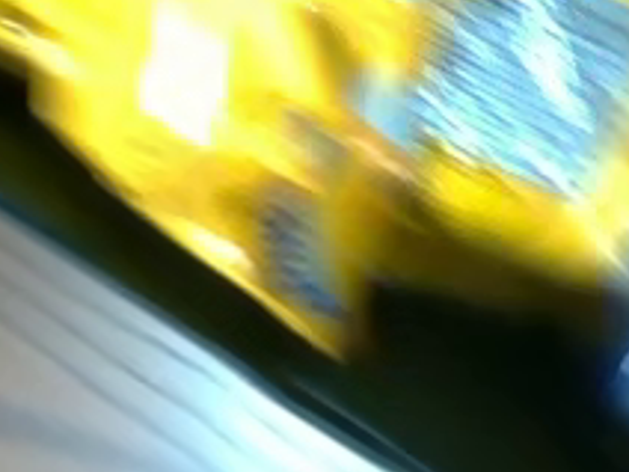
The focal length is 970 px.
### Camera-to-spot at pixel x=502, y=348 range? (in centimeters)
20.0

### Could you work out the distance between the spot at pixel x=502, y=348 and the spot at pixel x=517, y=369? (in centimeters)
0.5

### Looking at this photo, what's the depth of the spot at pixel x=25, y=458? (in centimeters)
26.0

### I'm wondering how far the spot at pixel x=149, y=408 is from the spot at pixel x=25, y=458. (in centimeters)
4.3

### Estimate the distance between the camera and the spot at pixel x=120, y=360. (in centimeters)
24.1

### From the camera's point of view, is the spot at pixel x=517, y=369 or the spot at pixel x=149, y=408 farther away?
spot at pixel x=149, y=408

